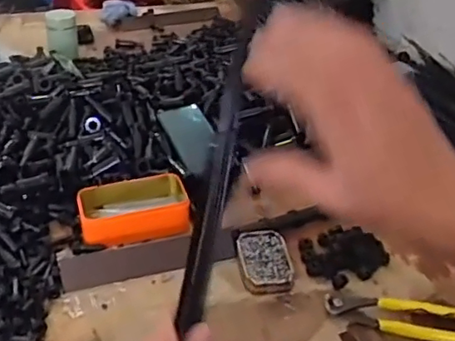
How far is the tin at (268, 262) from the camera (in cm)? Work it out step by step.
Endpoints: (265, 230), (265, 294)
Real size ≈ 8.0 cm
Apparent size = 294 - 230 = 64 px
Focal length ≈ 570 px
Depth = focal length × real size / apparent size = 570 × 8.0 / 64 = 71.2 cm
